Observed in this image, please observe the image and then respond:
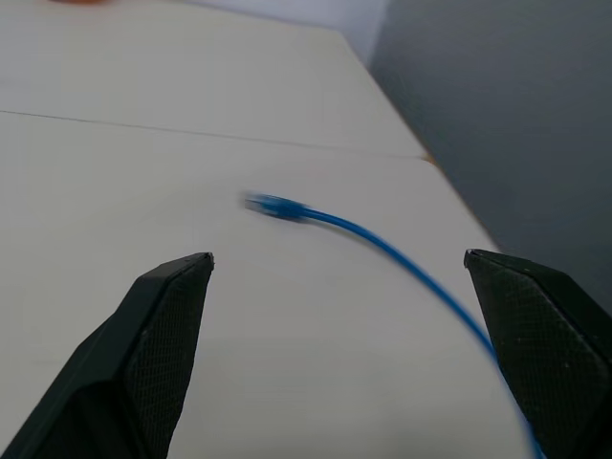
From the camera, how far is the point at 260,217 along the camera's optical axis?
25.4 centimetres

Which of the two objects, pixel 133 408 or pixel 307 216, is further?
pixel 307 216

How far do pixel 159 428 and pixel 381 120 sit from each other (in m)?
0.425

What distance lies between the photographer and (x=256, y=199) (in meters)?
0.268

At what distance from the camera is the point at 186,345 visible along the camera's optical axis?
0.082m

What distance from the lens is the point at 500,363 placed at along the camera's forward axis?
8.5cm

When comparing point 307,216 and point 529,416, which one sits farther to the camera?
point 307,216

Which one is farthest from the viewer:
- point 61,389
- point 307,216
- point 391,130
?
point 391,130

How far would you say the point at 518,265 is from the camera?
0.081 m

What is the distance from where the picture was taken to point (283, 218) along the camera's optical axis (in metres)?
0.257

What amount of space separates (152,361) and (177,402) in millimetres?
16

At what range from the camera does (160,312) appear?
68 millimetres

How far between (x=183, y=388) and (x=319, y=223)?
19.0cm

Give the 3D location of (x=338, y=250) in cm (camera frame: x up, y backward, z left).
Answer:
(-1.2, -24.5, -2.3)

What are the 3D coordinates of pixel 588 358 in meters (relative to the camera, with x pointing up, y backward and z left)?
(-0.020, -0.059, -0.046)

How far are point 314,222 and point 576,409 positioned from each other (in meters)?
0.204

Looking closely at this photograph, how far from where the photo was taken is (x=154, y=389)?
0.214 ft

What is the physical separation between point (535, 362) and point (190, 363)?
7.1 centimetres

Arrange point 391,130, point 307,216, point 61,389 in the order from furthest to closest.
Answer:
point 391,130 > point 307,216 > point 61,389

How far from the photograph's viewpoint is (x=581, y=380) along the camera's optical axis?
0.199 feet

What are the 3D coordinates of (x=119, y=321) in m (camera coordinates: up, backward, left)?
(-0.016, -0.065, 0.032)

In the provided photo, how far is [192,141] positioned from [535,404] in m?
0.304
